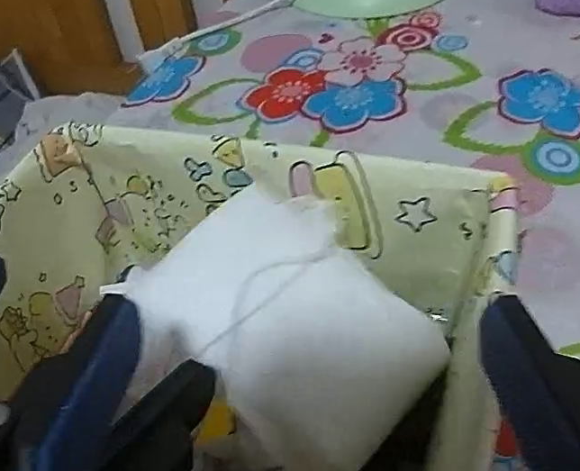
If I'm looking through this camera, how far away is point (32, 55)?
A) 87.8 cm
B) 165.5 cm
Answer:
A
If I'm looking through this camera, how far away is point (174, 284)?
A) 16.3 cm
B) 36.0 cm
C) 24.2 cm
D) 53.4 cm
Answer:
A
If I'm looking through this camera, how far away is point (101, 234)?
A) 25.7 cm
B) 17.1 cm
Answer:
A
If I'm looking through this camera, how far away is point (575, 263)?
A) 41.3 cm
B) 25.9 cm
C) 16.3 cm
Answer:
B
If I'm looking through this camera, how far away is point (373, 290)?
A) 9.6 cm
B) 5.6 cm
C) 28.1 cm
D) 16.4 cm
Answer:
D
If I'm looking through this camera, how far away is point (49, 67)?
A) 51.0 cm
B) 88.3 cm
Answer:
B
